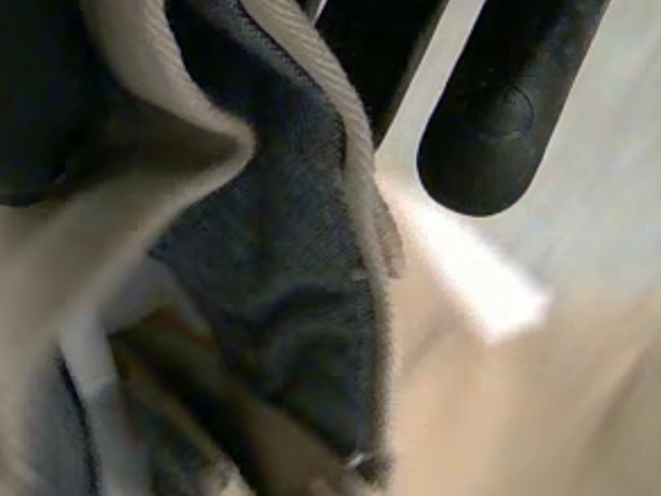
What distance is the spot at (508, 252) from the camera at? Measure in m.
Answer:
0.697 m
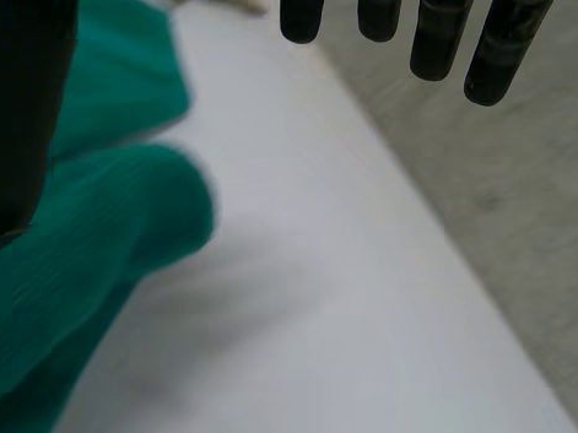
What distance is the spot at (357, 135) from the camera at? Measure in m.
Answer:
0.640 m
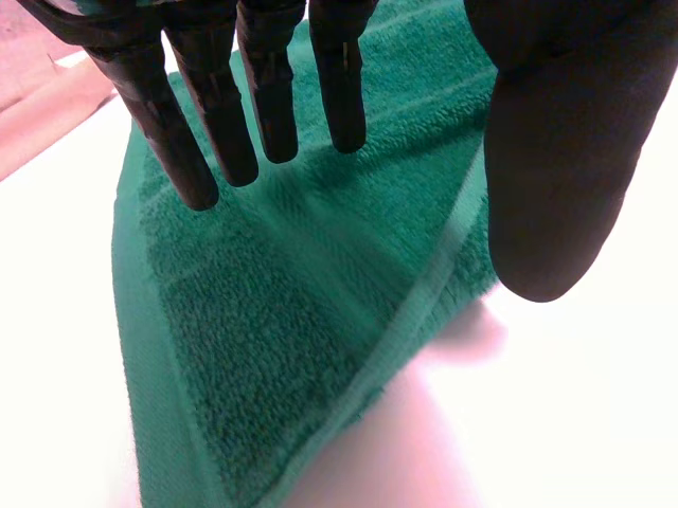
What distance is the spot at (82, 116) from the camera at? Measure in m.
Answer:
0.347 m
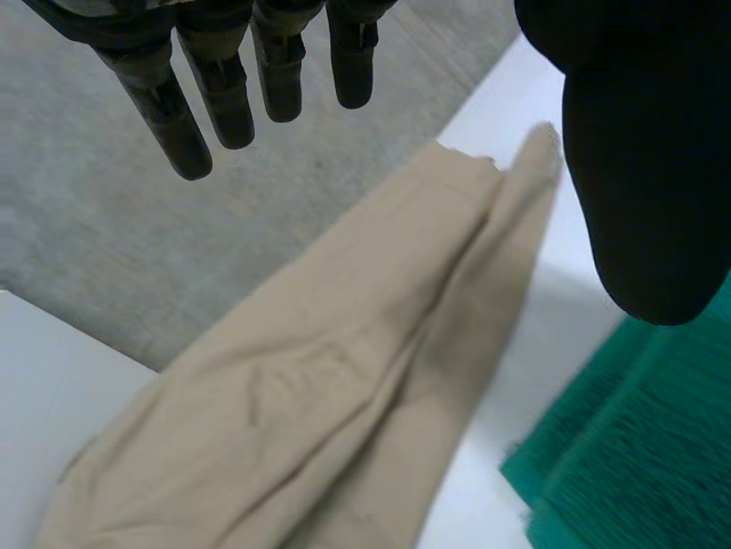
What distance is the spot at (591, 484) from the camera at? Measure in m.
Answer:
0.160 m
